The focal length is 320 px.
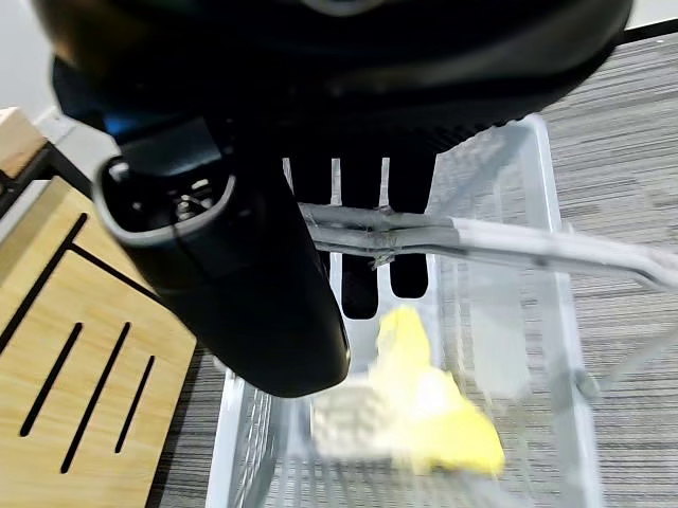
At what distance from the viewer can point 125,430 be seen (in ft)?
2.012

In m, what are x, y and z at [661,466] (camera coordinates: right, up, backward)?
(0.537, -0.337, -0.515)

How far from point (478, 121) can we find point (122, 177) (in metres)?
0.067

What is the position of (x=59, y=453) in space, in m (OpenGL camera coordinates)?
(-0.444, -0.305, -0.508)

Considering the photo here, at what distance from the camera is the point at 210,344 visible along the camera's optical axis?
0.245 feet

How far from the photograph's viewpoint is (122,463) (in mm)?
596

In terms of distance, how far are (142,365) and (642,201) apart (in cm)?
124.4

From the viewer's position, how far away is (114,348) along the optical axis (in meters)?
0.623

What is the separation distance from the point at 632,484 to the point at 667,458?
0.074 m

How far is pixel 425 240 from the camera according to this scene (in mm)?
106

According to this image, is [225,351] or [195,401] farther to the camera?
[195,401]

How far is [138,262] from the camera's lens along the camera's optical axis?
5.8 cm

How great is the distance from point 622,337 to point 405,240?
789 mm

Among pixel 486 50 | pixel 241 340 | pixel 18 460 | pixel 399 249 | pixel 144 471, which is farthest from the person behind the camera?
pixel 144 471

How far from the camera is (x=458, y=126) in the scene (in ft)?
0.207

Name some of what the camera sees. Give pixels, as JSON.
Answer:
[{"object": "wire handle", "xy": [477, 241]}]

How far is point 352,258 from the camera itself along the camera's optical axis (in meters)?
0.116

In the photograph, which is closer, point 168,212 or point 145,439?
point 168,212
